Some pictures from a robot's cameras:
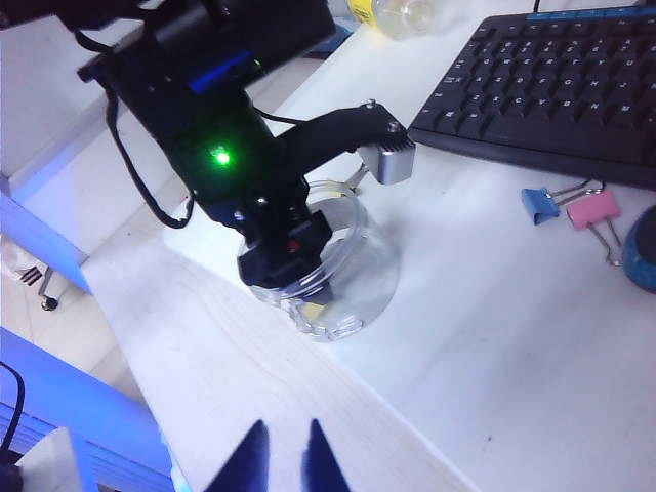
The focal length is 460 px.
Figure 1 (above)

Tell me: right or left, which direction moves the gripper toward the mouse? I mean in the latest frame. right
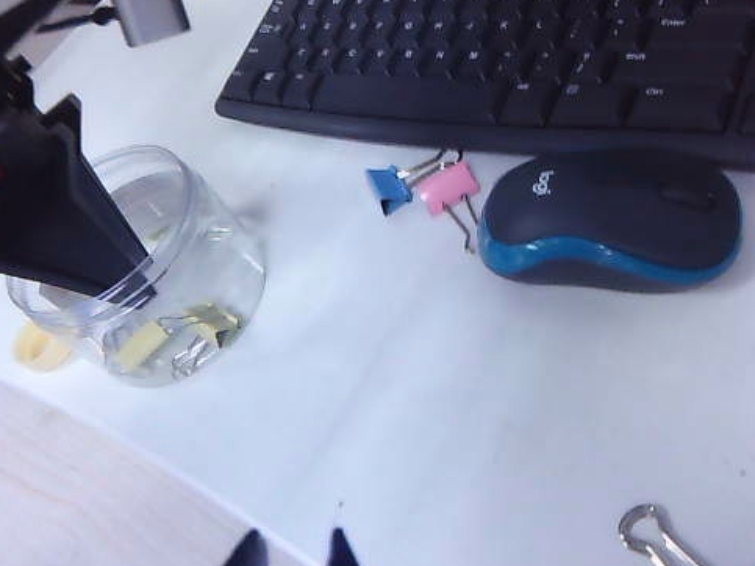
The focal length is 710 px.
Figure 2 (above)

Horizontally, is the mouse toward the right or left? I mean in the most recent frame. right
